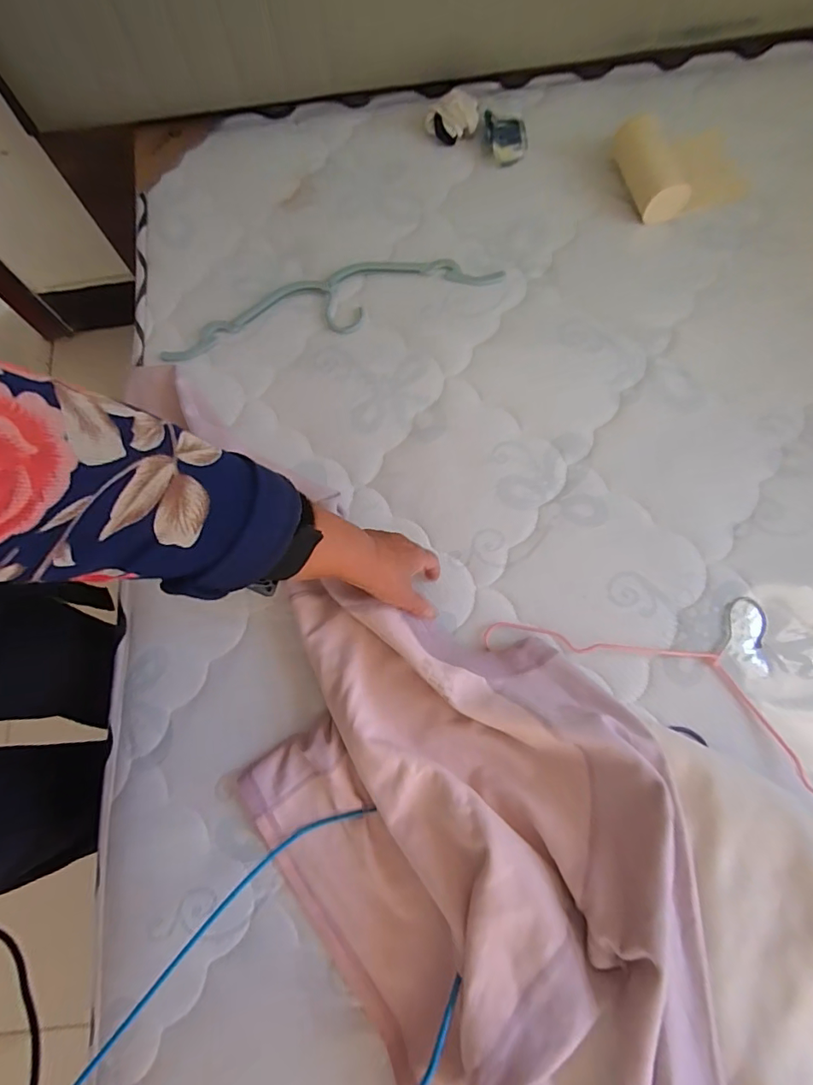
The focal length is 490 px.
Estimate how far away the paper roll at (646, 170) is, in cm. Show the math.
Edge pixels: (627, 120), (674, 219)
Physical span ≈ 14.1 cm
Apparent span = √((674 - 627)² + (219 - 120)²) = 110 px
Depth = focal length · physical span / apparent span = 490 · 14.1 / 110 = 62.8 cm
